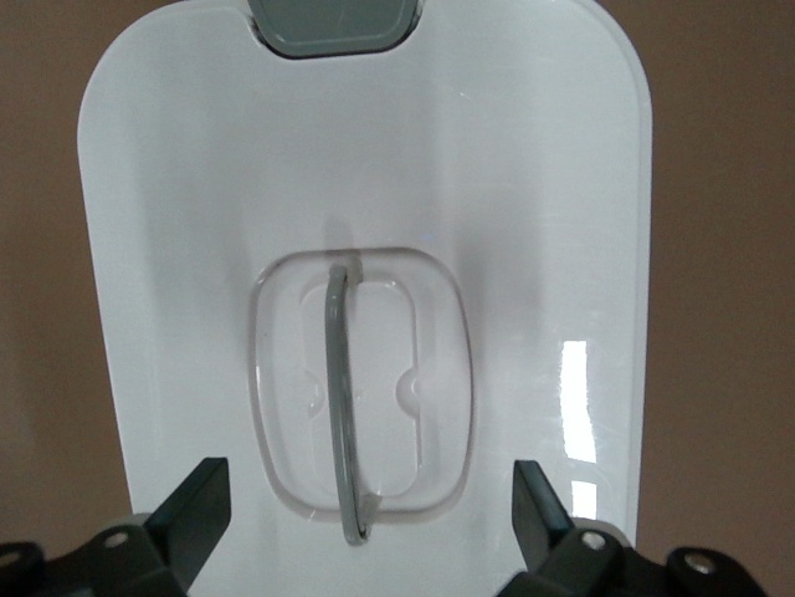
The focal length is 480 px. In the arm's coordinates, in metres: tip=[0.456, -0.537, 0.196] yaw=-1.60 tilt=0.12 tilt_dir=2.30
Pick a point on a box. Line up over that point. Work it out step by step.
Box: at (373, 200)
Going straight down, the gripper lands at: (386, 428)
Gap right in the picture ≈ -0.002 m
Gap up in the picture ≈ 0.097 m
Picture right, in the arm's axes = (cos(yaw), sin(yaw)) = (cos(-1.60), sin(-1.60)) = (-0.029, -1.000)
Picture up, in the arm's axes = (-sin(yaw), cos(yaw)) = (1.000, -0.029)
Move = gap right × picture right + gap up × picture up = -0.002 × (-0.029, -1.000) + 0.097 × (1.000, -0.029) = (0.097, -0.001) m
Target = tip + move = (0.456, -0.537) + (0.097, -0.001) = (0.553, -0.538) m
Distance to move = √(0.097² + (-0.001)²) = 0.097 m
Lined up already (within 0.02 m)? 0.097 ≥ 0.02, so no
